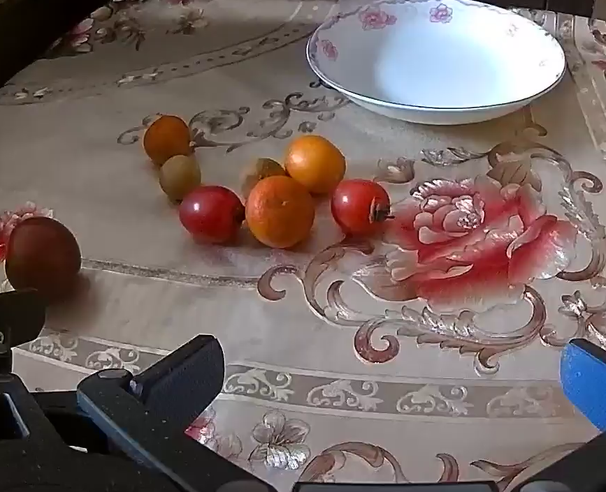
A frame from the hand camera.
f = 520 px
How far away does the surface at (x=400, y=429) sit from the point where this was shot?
19.2 cm
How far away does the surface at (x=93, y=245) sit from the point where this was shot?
27.9 cm
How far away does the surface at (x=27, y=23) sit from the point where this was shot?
46.0 cm
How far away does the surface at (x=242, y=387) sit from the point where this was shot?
21.3 cm
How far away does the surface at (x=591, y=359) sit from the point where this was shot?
10.8 cm
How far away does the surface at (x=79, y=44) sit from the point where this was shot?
46.3 cm
